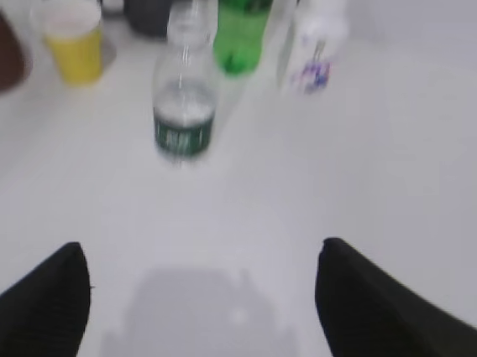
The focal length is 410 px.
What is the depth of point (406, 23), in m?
0.565
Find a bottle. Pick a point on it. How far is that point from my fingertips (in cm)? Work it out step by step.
Where the fingertips would meet: at (206, 272), depth: about 12.1 cm
Bottle: at (185, 100), depth: about 33.1 cm
Forward = object depth - fingertip depth = 33.1 - 12.1 = 21.0 cm
Right of the fingertips: about -1.9 cm
Down from the fingertips: about -9.4 cm
Distance = sqrt(forward^2 + right^2 + down^2) = sqrt(21.0^2 + (-1.9)^2 + (-9.4)^2) = 23.1 cm
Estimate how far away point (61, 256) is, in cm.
10.6
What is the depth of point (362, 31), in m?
0.555
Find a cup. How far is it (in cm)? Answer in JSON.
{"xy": [69, 27], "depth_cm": 44.6}
